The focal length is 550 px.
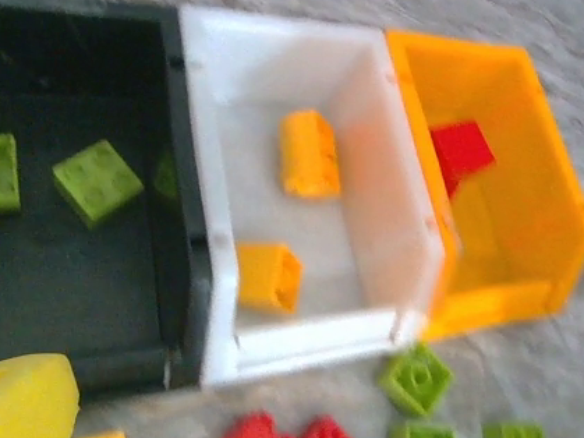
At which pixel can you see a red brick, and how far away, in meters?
(462, 149), 0.324 meters

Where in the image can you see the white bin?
(368, 145)

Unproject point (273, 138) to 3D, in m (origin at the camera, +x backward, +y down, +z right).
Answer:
(-0.356, -0.052, -0.011)

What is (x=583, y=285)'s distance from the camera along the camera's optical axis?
41.3cm

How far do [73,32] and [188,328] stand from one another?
15.1cm

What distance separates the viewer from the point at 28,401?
0.285 ft

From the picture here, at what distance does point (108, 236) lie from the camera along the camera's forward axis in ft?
0.981

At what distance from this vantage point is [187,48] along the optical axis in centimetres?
26.6

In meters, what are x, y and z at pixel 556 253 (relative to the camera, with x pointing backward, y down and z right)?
(-0.345, 0.023, 0.173)

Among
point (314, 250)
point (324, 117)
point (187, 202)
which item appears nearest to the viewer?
point (187, 202)

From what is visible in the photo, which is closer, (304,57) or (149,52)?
(149,52)

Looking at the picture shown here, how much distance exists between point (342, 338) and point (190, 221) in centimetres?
10.5

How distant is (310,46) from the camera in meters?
0.309

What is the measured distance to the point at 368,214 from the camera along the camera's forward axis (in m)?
0.328

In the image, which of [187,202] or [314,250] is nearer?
[187,202]

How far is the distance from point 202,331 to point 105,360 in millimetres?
42

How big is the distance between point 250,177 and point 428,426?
18.4 centimetres

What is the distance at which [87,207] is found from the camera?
0.924 feet

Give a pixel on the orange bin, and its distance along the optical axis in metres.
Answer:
(535, 180), 0.356 metres

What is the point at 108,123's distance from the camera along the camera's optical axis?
0.319m

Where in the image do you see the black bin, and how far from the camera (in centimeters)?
[41, 292], 28.0 centimeters
